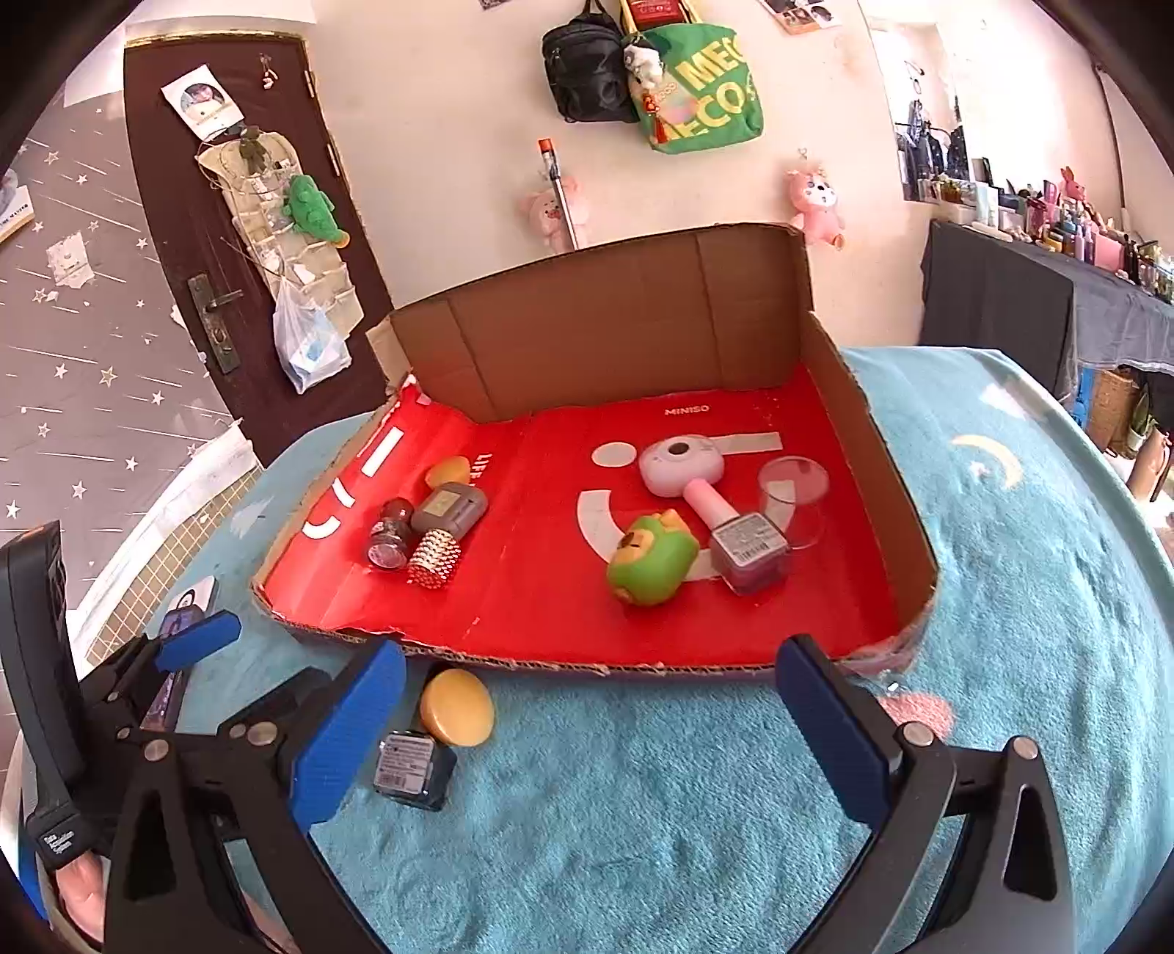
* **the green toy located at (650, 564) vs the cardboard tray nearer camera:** green toy
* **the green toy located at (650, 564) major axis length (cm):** 5
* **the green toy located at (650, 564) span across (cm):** 3
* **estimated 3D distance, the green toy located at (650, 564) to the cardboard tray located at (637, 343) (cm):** 21
